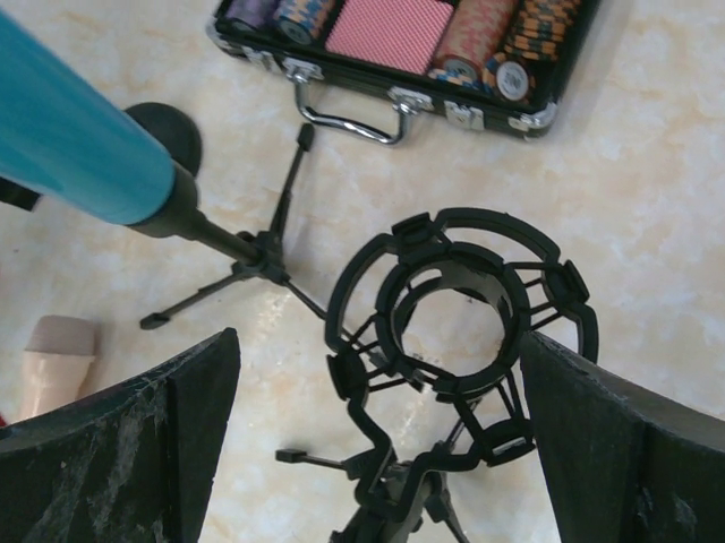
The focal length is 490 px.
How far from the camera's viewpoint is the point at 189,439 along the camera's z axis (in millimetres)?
113

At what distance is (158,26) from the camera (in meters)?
0.491

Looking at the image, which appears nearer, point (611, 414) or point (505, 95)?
point (611, 414)

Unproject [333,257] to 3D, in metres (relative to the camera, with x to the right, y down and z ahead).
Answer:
(-0.022, -0.011, 0.386)

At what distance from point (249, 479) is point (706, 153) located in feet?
1.319

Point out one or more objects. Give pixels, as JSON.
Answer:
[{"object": "empty round shock mount", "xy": [460, 307]}]

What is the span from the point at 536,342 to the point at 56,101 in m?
0.132

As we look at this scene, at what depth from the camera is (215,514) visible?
366mm

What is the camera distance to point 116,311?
0.430 meters

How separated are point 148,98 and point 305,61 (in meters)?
0.178

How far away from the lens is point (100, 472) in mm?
79

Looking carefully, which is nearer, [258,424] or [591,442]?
[591,442]

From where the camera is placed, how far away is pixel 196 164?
0.436 metres

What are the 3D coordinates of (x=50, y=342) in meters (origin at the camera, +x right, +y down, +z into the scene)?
(-0.238, 0.054, 0.387)

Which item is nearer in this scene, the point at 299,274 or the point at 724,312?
the point at 724,312

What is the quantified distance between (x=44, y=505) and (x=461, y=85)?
33.8 centimetres

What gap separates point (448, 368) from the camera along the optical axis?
0.344 m

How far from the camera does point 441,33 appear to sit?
0.377 m
